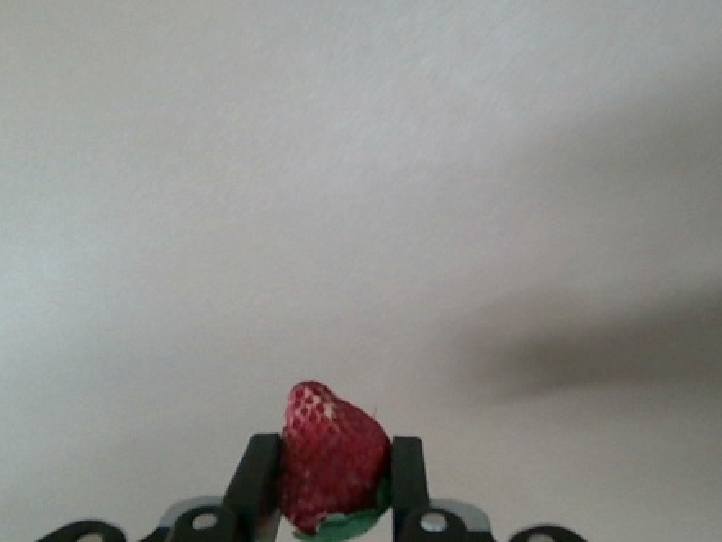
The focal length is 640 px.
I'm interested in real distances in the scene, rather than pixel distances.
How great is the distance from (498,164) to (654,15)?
0.216ft

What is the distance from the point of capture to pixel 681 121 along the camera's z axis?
191 mm

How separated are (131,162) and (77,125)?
3.1cm

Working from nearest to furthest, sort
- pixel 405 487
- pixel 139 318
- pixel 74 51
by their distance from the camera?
pixel 405 487 → pixel 74 51 → pixel 139 318

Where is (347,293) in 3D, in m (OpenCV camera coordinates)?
(-0.005, 0.009, 0.250)

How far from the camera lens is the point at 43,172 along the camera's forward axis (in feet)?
0.95

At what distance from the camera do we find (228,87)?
9.64 inches

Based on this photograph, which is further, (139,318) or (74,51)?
(139,318)

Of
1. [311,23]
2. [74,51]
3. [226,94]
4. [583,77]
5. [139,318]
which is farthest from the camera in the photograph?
[139,318]

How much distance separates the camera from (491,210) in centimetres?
22.0

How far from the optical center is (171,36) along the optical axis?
24.8cm

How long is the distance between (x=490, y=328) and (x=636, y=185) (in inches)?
2.80

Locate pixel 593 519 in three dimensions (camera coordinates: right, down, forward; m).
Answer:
(0.087, 0.093, 0.238)

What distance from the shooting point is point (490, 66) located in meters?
0.21

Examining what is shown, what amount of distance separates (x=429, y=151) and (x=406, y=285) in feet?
0.17

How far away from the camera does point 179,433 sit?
0.30 m

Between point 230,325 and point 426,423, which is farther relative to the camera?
point 230,325

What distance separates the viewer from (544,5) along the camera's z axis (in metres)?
0.20

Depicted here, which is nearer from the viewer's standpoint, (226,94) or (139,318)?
(226,94)

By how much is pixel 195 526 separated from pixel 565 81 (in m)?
0.17

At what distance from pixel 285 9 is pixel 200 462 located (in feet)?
0.68

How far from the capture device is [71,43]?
266mm

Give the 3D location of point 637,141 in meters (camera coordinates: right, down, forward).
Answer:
(0.088, -0.041, 0.197)
